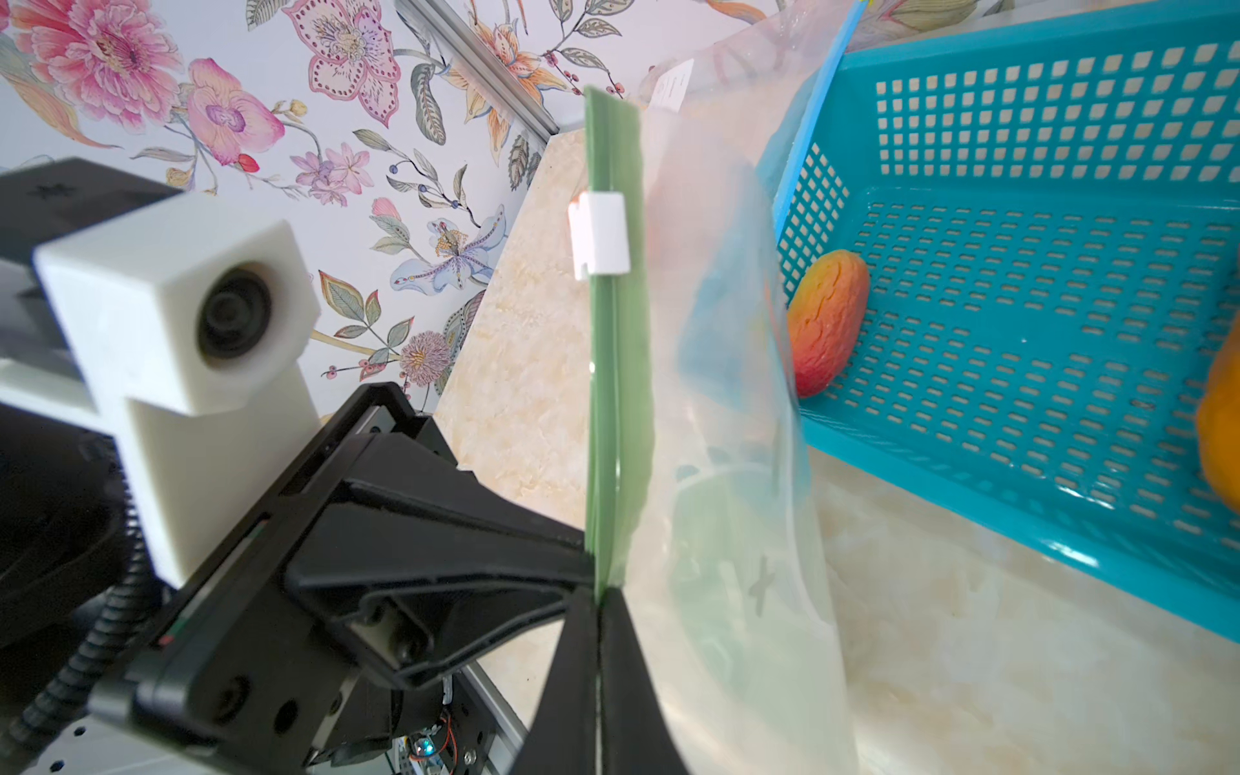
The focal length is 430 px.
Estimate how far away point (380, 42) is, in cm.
61.6
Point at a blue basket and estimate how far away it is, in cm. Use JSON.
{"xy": [1022, 168], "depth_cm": 30.1}
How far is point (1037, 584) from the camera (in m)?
0.251
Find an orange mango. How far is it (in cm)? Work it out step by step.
Position in the image: (833, 292)
Opposite edges: (803, 398), (842, 250)
Apparent size = sqrt((842 - 803)^2 + (398 - 250)^2) = 153 px
Actual size: about 11.1 cm
Distance from the camera = focal length * actual size / apparent size = 430 * 11.1 / 153 = 31.2 cm
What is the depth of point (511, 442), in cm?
58.4
